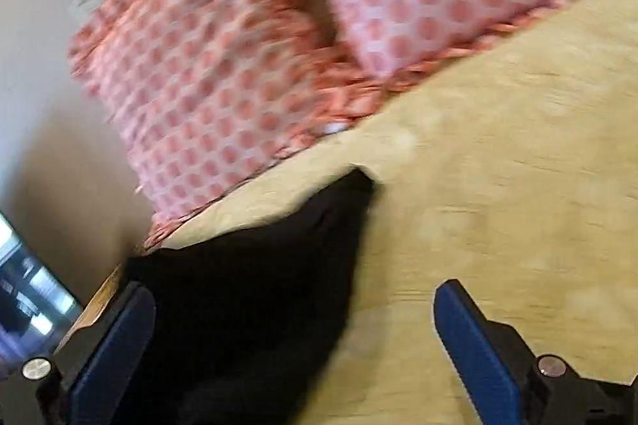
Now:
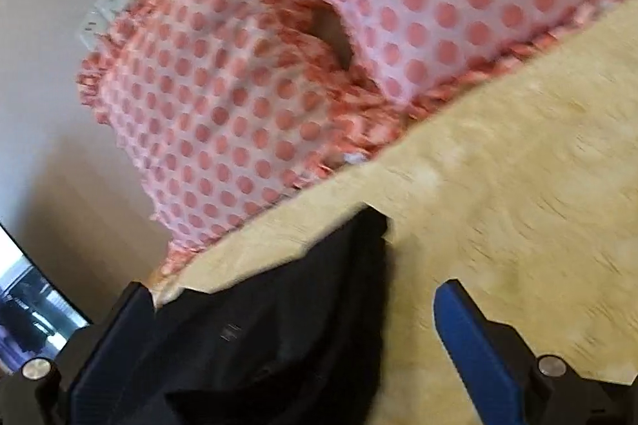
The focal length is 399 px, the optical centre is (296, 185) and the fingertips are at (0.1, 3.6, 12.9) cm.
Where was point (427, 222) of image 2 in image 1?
[402, 178]
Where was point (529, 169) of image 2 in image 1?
[501, 127]
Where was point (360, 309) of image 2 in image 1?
[336, 263]
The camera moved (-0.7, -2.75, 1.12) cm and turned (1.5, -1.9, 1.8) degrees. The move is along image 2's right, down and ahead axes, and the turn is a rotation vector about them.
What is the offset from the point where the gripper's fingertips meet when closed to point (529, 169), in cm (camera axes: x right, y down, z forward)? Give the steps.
In image 1: (501, 127)
Lens distortion: too large to triangulate
Estimated depth ≈ 23.1 cm
Right of the camera ≈ 15.4 cm
Down from the camera ≈ -1.0 cm
From the fingertips = (right, down, depth) − fingertips = (15.4, -1.0, 23.1) − (0.1, 3.6, 12.9) = (15.3, -4.6, 10.2) cm
Is that point where the fingertips would close? no
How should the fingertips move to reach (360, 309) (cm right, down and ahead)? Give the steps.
In image 1: (336, 263)
Lens distortion: too large to triangulate
Estimated depth ≈ 20.9 cm
Right of the camera ≈ 3.5 cm
Down from the camera ≈ 6.8 cm
From the fingertips = (right, down, depth) − fingertips = (3.5, 6.8, 20.9) − (0.1, 3.6, 12.9) = (3.4, 3.2, 8.0) cm
Is that point where the fingertips would close? no
